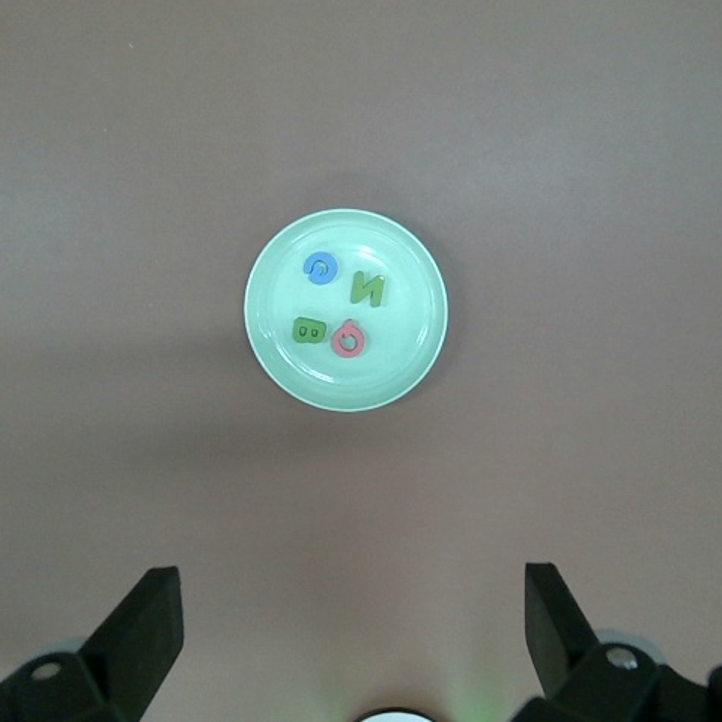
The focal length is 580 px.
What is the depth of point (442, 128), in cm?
55.3
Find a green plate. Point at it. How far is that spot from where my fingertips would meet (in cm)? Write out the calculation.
Where the fingertips would meet: at (353, 575), depth ~ 16.4 cm
Green plate: at (346, 304), depth ~ 58.7 cm
Forward = object depth - fingertip depth = 58.7 - 16.4 = 42.3 cm
Right of the fingertips ~ -3.4 cm
Down from the fingertips ~ -11.9 cm
Distance = sqrt(forward**2 + right**2 + down**2) = sqrt(42.3**2 + (-3.4)**2 + (-11.9)**2) = 44.1 cm
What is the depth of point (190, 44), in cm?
54.4
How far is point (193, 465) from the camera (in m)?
0.629
